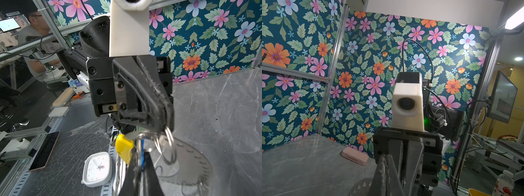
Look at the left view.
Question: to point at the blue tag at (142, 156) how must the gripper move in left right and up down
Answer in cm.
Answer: Right by 0.3 centimeters / up by 1.7 centimeters.

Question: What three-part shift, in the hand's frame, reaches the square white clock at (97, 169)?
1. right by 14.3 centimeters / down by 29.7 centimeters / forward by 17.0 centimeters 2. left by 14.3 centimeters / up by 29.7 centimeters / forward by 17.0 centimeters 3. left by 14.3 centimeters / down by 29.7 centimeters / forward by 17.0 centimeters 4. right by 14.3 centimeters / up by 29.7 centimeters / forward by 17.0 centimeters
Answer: 3

